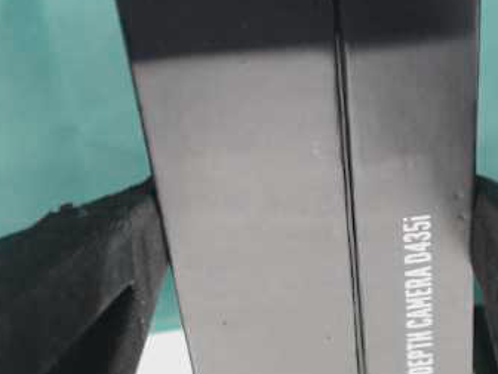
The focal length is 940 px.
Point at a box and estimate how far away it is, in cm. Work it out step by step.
Pixel: (292, 186)
Edges: (148, 151), (475, 151)
Size in pixels = 475 - 148 = 327 px
True size ≈ 5.1 cm
Depth = focal length * true size / size in pixels = 940 * 5.1 / 327 = 14.7 cm
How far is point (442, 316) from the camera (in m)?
0.167
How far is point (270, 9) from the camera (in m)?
0.135
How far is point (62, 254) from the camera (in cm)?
11.9
